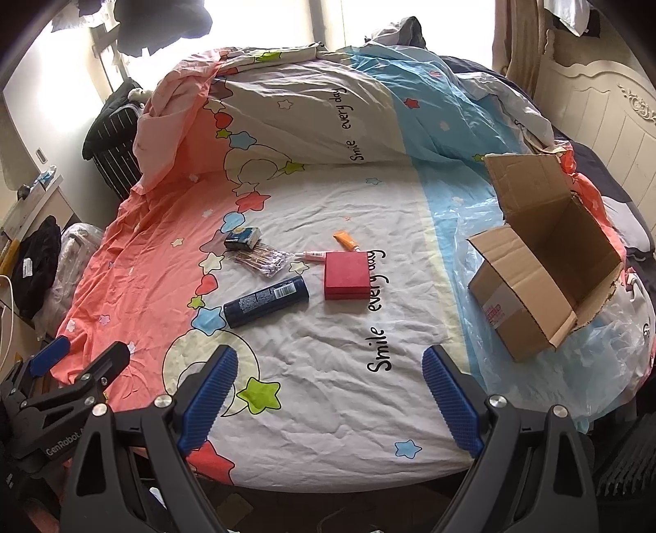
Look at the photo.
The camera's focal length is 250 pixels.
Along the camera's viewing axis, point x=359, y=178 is 556 millimetres out.
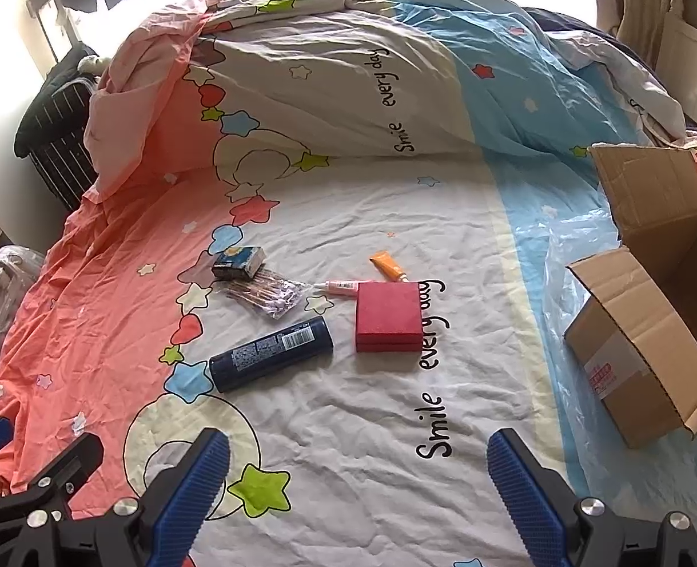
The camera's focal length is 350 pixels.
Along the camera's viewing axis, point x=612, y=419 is 275 millimetres out.
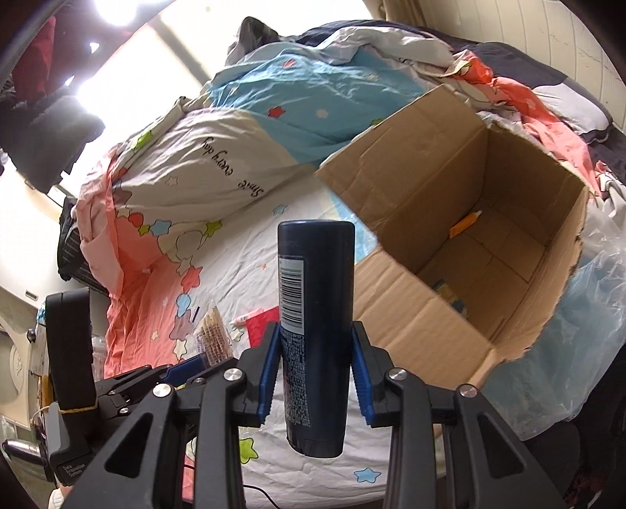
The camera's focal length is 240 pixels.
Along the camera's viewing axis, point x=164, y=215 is 533 millimetres out.
